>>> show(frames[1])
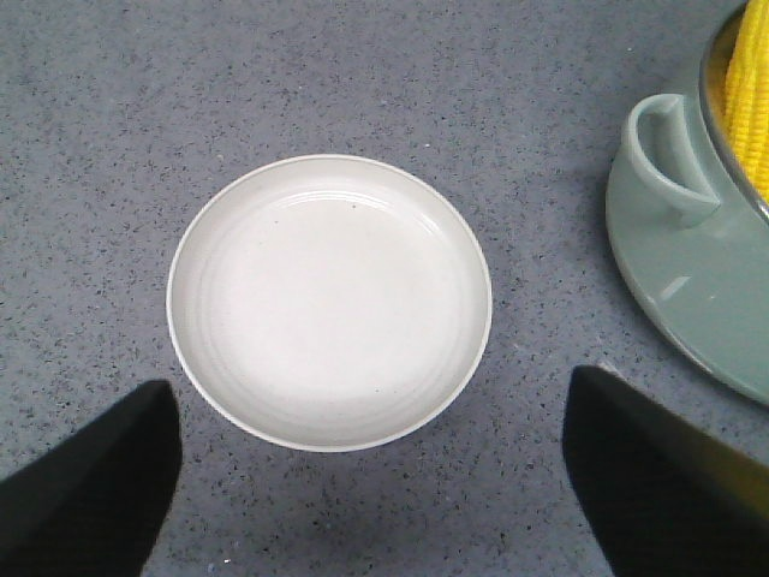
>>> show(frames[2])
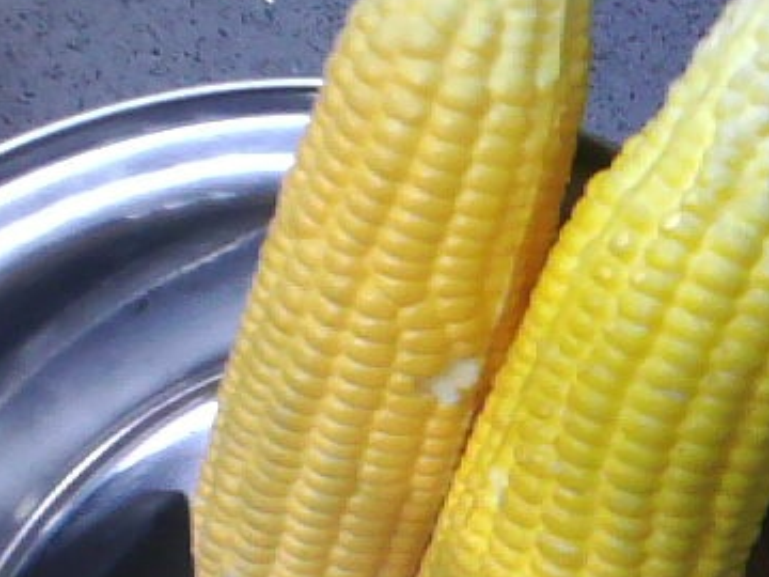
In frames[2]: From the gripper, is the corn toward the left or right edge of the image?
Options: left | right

right

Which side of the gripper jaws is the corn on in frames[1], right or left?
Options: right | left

right

